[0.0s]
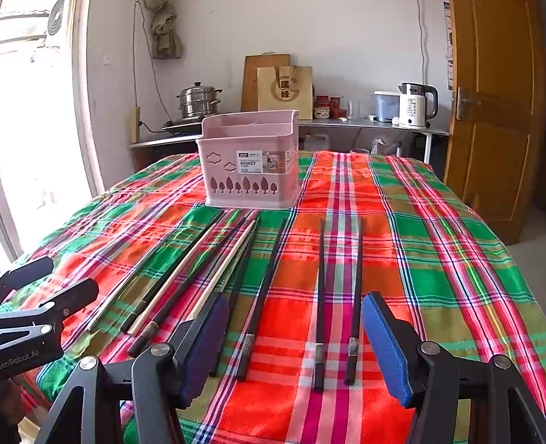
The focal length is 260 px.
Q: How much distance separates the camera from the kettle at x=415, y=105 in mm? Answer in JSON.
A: {"estimate_mm": 1061}
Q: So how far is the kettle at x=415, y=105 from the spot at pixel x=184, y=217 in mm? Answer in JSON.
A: {"estimate_mm": 1210}
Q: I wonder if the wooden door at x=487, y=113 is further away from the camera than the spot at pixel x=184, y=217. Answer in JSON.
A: {"estimate": true}
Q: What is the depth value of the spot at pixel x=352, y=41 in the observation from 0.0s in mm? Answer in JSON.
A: {"estimate_mm": 1345}
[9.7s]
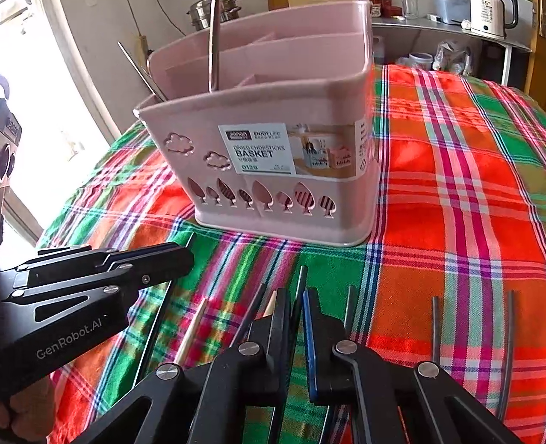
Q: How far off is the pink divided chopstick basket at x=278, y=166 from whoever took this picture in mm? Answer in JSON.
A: {"estimate_mm": 141}
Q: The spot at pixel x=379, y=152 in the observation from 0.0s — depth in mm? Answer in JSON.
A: {"estimate_mm": 1472}
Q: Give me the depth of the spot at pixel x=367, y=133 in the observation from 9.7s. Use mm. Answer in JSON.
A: {"estimate_mm": 120}
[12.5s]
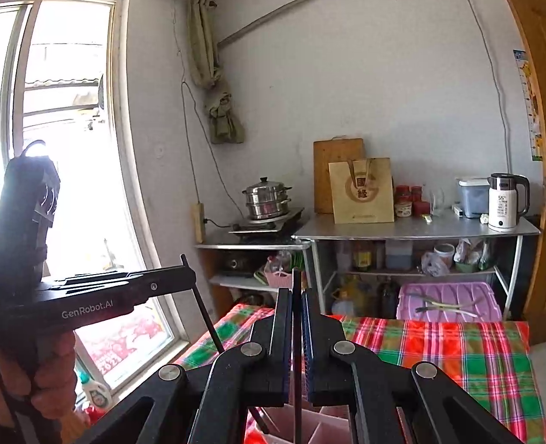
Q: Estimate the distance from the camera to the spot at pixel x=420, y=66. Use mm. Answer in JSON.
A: {"estimate_mm": 1126}
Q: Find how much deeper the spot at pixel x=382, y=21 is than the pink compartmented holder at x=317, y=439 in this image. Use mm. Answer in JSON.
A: {"estimate_mm": 899}
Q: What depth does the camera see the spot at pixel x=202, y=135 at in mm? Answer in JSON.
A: {"estimate_mm": 1597}
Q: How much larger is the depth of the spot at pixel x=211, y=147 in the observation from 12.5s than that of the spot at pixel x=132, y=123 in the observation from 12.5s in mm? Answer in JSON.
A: {"estimate_mm": 489}
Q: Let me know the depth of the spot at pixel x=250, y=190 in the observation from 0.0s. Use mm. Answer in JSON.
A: {"estimate_mm": 392}
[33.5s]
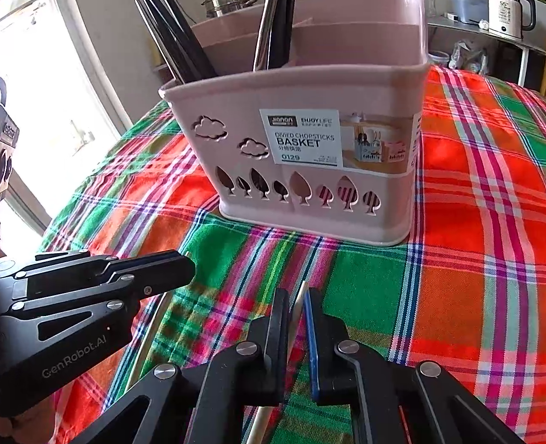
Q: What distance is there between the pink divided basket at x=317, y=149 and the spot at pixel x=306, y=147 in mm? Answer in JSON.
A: {"estimate_mm": 5}
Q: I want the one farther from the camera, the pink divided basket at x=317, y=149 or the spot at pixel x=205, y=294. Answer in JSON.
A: {"estimate": "spot at pixel x=205, y=294"}
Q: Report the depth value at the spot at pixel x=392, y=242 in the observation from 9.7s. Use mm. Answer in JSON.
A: {"estimate_mm": 157}
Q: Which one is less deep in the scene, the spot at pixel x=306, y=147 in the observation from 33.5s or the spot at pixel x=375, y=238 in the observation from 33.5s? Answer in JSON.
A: {"estimate": "spot at pixel x=306, y=147 in the observation from 33.5s"}
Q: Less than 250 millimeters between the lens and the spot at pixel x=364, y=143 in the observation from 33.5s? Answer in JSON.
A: {"estimate": true}
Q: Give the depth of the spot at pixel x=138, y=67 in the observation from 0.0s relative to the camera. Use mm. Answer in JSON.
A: {"estimate_mm": 1343}
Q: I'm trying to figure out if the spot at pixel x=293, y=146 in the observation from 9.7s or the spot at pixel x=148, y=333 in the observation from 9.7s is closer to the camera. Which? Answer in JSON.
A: {"estimate": "spot at pixel x=293, y=146 in the observation from 9.7s"}
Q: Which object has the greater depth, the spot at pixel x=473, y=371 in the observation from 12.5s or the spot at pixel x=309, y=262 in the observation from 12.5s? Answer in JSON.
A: {"estimate": "spot at pixel x=309, y=262 in the observation from 12.5s"}
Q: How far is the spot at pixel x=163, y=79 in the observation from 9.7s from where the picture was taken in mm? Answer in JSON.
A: {"estimate_mm": 162}
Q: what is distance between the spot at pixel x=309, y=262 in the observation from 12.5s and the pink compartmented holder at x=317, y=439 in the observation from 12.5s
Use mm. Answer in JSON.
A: {"estimate_mm": 1048}
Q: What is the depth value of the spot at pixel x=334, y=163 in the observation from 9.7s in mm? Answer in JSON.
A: {"estimate_mm": 125}
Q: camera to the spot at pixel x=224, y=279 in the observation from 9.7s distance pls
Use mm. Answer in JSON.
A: {"estimate_mm": 175}
